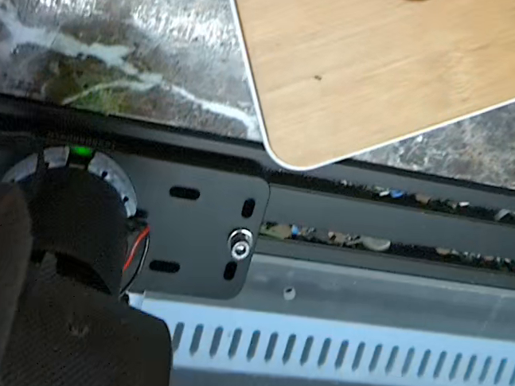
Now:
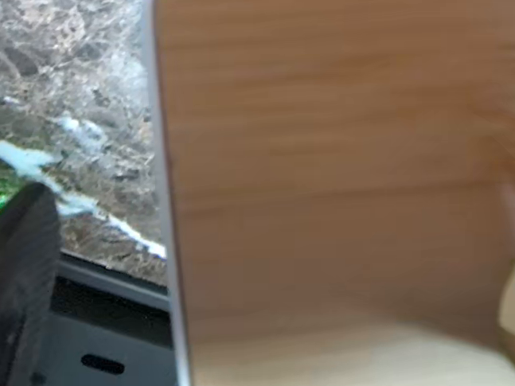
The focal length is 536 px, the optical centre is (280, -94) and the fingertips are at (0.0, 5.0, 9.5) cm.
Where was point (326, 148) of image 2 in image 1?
out of view
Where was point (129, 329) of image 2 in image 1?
[198, 163]
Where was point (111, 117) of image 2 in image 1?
[163, 12]
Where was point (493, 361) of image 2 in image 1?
out of view
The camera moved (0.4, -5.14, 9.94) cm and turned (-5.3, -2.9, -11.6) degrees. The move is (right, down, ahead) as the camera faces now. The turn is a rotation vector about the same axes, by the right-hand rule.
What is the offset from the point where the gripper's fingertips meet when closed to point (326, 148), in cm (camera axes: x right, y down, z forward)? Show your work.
Same point in image 1: out of view, so can't triangulate
Estimated depth ≈ 6.9 cm
Right of the camera ≈ 0.6 cm
Down from the camera ≈ 2.9 cm
From the fingertips = (right, down, depth) - fingertips = (0.6, 2.9, 6.9) - (0.0, 5.0, 9.5) = (0.6, -2.1, -2.6) cm
Between the fingers? no
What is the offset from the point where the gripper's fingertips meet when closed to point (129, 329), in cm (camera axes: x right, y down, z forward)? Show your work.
Same point in image 1: (198, 163)
Lens distortion: small
Corrected for the turn = (198, 163) rotated by (5.3, 2.9, 11.6) degrees = (185, 85)
Parallax in y = 85 - 329 = -244 px
Pixels from centre = 85 - (-94) = 179 px
Depth = (focal length · move down - pixels from centre · move ahead) / parallax = (536 · (-5.14) - 179 · 9.94) / (-244) = (-2755.04 - 1779.26) / (-244) = -4534.3 / (-244) = 18.6 cm
Right of the camera ≈ -5.3 cm
Down from the camera ≈ 13.8 cm
From the fingertips = (right, down, depth) - fingertips = (-5.3, 13.8, 18.6) - (0.0, 5.0, 9.5) = (-5.3, 8.8, 9.1) cm
Between the fingers? no
